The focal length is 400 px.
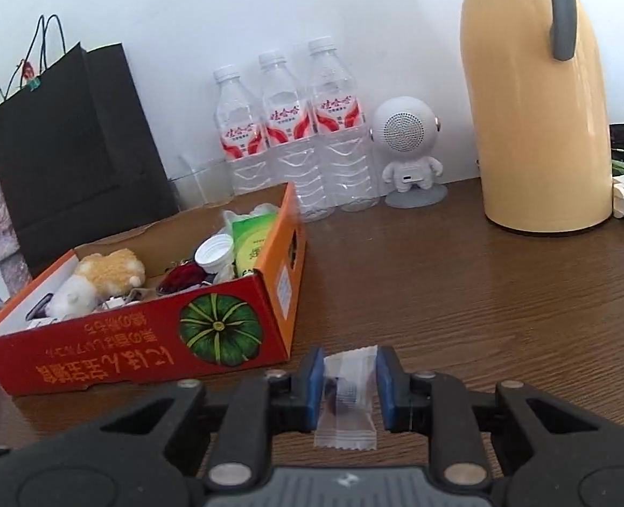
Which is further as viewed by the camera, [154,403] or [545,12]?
[545,12]

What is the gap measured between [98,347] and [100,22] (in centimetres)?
49.4

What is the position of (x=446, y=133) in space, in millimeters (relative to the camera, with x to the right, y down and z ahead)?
(178, -162, 501)

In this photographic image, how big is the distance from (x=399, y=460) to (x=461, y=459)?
13.1cm

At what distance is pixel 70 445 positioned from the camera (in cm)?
5.7

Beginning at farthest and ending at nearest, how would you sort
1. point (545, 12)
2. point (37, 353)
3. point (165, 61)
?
point (165, 61)
point (37, 353)
point (545, 12)

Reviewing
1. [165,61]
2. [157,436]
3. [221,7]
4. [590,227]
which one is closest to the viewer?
[157,436]

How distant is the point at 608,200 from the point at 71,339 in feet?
1.564

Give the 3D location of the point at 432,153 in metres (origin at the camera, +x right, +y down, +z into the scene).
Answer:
(0.160, -0.136, 0.511)

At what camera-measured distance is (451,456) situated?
0.059 metres

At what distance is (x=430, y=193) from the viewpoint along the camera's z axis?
47.6 cm

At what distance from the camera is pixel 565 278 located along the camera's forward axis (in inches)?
10.01

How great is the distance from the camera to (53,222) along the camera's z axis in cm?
49.7

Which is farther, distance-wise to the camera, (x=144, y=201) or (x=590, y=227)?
(x=144, y=201)

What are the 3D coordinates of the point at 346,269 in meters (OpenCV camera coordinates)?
(0.032, 0.014, 0.368)

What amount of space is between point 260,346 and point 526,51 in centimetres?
30.5

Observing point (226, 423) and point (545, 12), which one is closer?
point (226, 423)

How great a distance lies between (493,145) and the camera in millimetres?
332

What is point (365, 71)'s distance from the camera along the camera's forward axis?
0.480 metres

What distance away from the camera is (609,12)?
0.386m

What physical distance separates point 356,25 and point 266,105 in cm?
15.9

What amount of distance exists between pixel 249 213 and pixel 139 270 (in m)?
0.150

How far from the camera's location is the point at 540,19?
0.242 m
